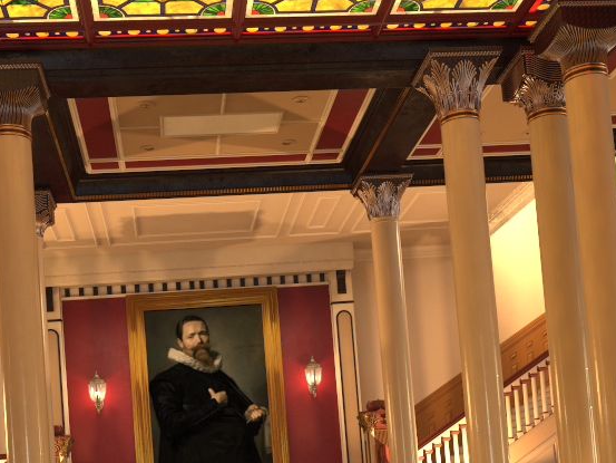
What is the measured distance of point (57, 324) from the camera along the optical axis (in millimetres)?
15927

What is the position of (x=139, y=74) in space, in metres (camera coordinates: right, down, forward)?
(-1.50, -1.34, 8.98)

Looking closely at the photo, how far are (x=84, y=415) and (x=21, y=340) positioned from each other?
811cm

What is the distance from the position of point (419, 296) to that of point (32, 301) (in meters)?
10.1

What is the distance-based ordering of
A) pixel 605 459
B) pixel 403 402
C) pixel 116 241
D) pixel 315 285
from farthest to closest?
pixel 315 285 > pixel 116 241 > pixel 403 402 > pixel 605 459

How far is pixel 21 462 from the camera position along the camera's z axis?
7.67 meters

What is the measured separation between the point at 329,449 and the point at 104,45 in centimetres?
912

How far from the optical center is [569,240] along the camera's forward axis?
882cm

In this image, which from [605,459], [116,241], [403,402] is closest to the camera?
[605,459]

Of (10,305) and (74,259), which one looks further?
(74,259)

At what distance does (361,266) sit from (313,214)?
2.65 m

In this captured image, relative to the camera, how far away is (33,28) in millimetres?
8511

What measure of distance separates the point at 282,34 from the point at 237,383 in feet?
27.1

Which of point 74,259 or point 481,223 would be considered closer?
point 481,223

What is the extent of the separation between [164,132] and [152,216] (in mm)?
3487

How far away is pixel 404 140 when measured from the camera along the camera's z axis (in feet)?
36.3

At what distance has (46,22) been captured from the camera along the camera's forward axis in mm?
8506

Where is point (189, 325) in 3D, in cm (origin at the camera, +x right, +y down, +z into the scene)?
(-197, 156, 1631)

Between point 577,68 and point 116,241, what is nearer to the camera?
point 577,68

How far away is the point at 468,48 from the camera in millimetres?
8992

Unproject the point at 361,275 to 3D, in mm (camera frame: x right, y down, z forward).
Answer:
(938, 770, 17207)

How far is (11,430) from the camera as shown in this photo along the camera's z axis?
305 inches

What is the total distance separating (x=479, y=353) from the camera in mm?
8435
